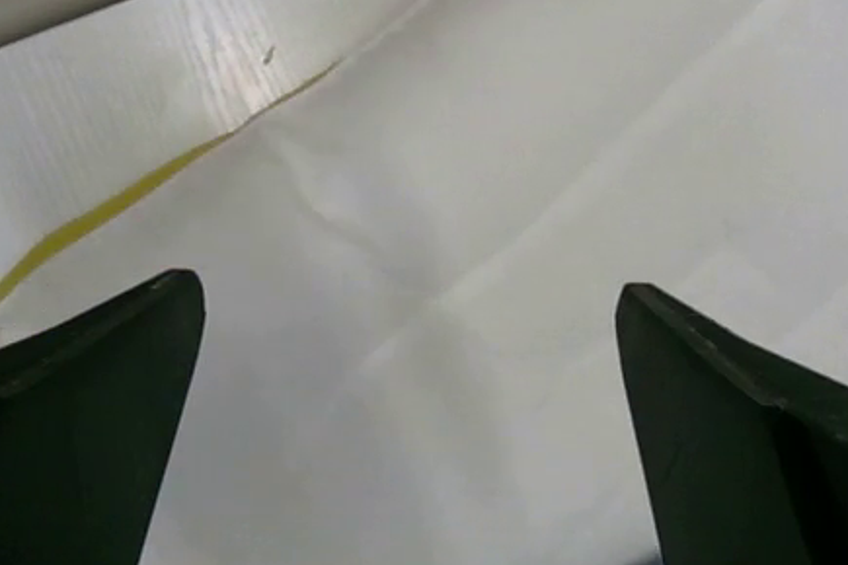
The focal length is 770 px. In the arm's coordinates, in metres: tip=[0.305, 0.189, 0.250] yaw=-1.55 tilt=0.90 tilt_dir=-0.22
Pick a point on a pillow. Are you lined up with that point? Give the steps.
Pillow: pixel (745, 71)
Where the gripper would land if lowered straight down: (311, 244)
Offset right in the picture ~ 0.193 m
Offset up in the picture ~ 0.076 m
Picture right, in the arm's axes = (cos(yaw), sin(yaw)) = (cos(-1.55), sin(-1.55)) = (0.021, -1.000)
Picture up, in the arm's axes = (-sin(yaw), cos(yaw)) = (1.000, 0.021)
Move = offset right * picture right + offset up * picture up = 0.193 * (0.021, -1.000) + 0.076 * (1.000, 0.021) = (0.080, -0.191) m
New position = tip + move = (0.305, 0.189) + (0.080, -0.191) = (0.385, -0.002) m
Distance to move = sqrt(0.080**2 + (-0.191)**2) = 0.207 m
Lined up (within 0.02 m)? 0.207 >= 0.02, so no
